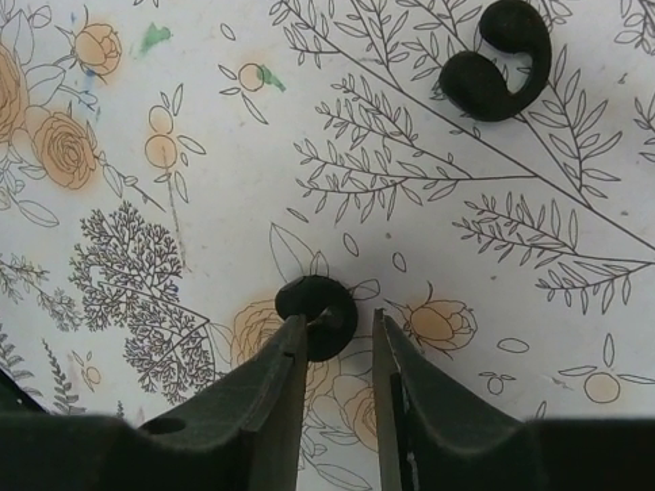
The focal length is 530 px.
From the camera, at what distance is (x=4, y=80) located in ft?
0.643

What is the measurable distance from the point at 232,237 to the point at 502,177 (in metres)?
0.087

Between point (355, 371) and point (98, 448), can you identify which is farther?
point (355, 371)

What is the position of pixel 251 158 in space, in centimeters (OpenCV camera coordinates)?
(-2.3, -2.7, 16.5)

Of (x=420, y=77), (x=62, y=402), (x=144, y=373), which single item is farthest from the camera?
(x=62, y=402)

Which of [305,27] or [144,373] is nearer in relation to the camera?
[305,27]

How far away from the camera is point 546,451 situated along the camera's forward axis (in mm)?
33

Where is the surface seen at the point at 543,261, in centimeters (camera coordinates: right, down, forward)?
(5.7, 0.4, 13.9)

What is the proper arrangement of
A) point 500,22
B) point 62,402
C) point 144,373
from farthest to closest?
point 62,402, point 144,373, point 500,22

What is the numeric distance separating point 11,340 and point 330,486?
153 millimetres

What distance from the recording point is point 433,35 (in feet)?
0.444

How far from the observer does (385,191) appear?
0.495 feet

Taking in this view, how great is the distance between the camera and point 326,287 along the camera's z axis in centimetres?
16.2

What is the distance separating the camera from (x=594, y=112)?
12.6cm

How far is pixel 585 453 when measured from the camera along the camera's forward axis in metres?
0.032

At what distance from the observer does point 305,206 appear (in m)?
0.162

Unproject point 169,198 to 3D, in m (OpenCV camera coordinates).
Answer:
(-0.053, -0.016, 0.181)

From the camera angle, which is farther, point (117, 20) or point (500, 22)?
point (117, 20)

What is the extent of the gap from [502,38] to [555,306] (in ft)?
0.229

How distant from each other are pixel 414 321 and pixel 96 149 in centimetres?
12.4

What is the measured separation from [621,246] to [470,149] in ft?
0.148

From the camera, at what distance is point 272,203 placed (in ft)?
0.544

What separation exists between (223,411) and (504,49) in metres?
0.101
